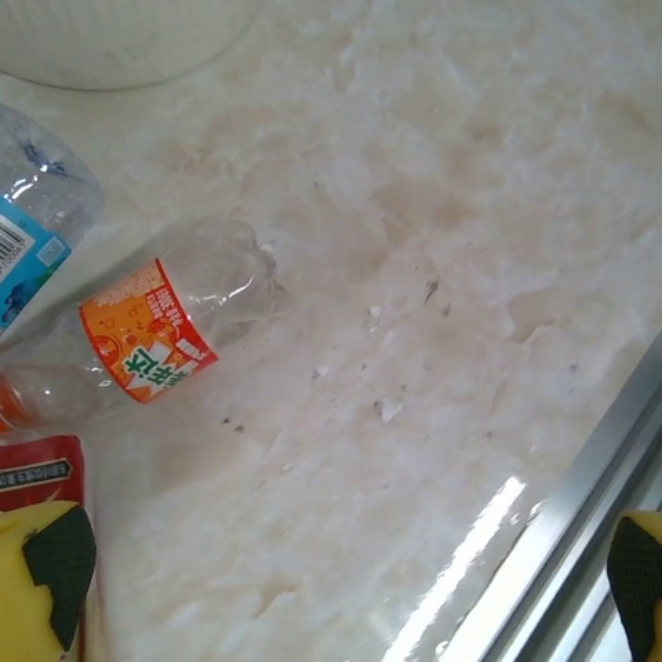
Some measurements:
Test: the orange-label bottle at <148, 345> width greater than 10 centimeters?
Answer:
no
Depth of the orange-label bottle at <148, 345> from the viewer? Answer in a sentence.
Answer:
The orange-label bottle at <148, 345> appears at a camera distance of 9 inches.
